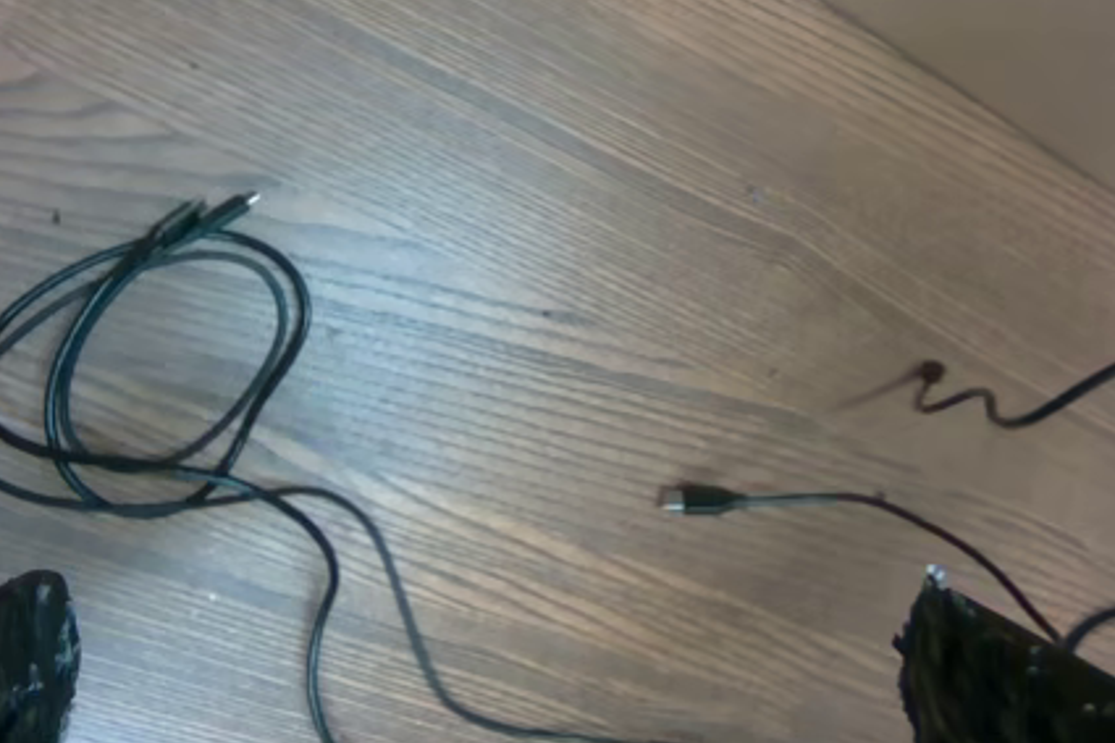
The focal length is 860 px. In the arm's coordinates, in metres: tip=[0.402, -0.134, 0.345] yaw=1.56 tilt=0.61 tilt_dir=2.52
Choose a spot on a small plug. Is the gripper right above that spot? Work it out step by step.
Small plug: pixel (691, 497)
Spot straight below the gripper: (237, 411)
Error right in the picture ≈ 0.260 m
Error up in the picture ≈ -0.056 m
Picture right, in the arm's axes = (cos(yaw), sin(yaw)) = (cos(1.56), sin(1.56)) = (0.011, 1.000)
Picture up, in the arm's axes = (-sin(yaw), cos(yaw)) = (-1.000, 0.011)
Move = error right * picture right + error up * picture up = 0.260 * (0.011, 1.000) + (-0.056) * (-1.000, 0.011) = (0.059, 0.259) m
Target = tip + move = (0.402, -0.134) + (0.059, 0.259) = (0.461, 0.125) m
Distance to move = sqrt(0.059^2 + 0.259^2) = 0.266 m
Lined up (within 0.02 m)? 0.266 >= 0.02, so no
